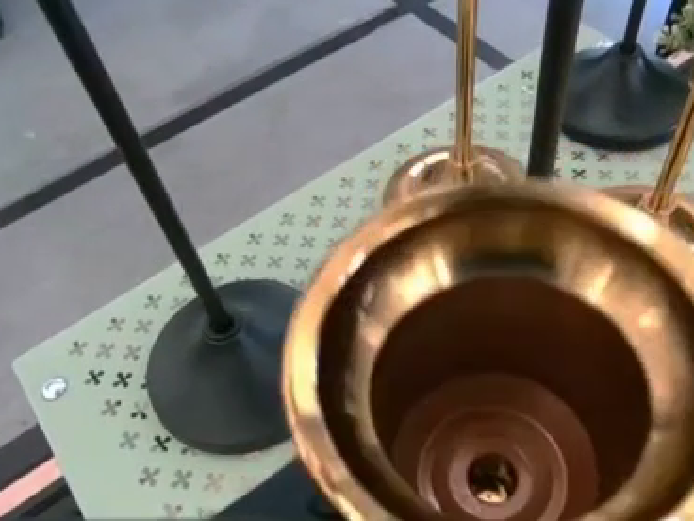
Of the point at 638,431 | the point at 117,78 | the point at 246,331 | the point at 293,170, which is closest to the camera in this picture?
the point at 638,431

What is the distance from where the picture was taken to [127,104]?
2.015 metres

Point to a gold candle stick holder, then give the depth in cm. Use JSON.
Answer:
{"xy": [517, 404], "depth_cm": 8.2}

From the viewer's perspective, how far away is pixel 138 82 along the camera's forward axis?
2.082m

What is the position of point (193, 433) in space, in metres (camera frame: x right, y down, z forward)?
(-0.053, 0.060, 0.215)

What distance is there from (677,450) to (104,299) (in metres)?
1.597

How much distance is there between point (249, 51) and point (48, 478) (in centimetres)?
193.9

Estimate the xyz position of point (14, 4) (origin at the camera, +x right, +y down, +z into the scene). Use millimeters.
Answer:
(-1239, -957, 2496)

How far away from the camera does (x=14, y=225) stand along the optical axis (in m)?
1.737

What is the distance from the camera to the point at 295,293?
24.5 centimetres

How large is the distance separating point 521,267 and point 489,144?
24.0 cm

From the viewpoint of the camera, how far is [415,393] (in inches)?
3.14

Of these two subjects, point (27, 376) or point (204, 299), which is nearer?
point (204, 299)

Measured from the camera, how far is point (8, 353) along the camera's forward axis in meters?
1.470

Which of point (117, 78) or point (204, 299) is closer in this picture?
point (204, 299)

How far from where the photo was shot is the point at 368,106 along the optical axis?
185.5 centimetres

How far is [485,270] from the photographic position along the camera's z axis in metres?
0.070

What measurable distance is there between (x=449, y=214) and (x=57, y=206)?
1.871 m
